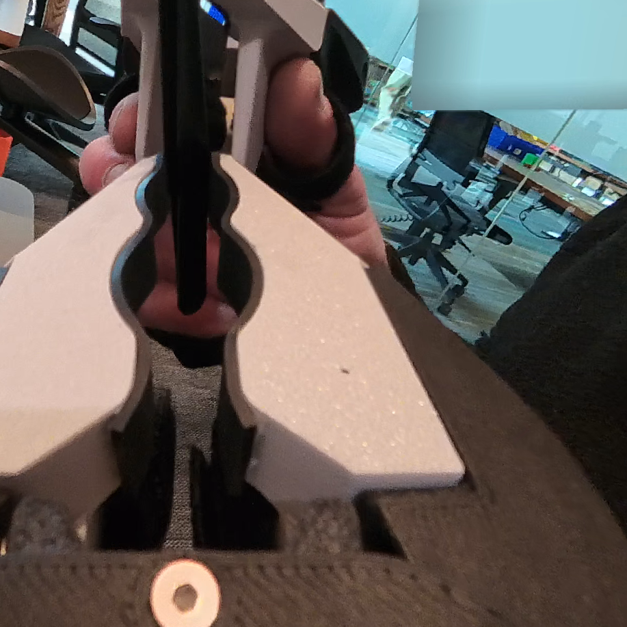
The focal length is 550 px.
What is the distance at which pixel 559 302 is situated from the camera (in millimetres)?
276

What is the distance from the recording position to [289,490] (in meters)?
0.074

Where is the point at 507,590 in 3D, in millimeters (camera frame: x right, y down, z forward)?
(17, 25, 64)

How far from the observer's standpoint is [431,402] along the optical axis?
8.0cm

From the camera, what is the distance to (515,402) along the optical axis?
0.082 meters

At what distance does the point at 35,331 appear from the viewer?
0.251 ft

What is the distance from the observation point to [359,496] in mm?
69

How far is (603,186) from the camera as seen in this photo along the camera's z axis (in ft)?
10.356

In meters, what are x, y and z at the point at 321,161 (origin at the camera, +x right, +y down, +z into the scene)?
(0.002, -0.049, 0.174)

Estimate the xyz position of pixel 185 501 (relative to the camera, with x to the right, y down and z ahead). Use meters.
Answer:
(-0.055, 0.076, 0.239)

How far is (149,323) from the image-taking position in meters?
0.199

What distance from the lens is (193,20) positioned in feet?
0.360
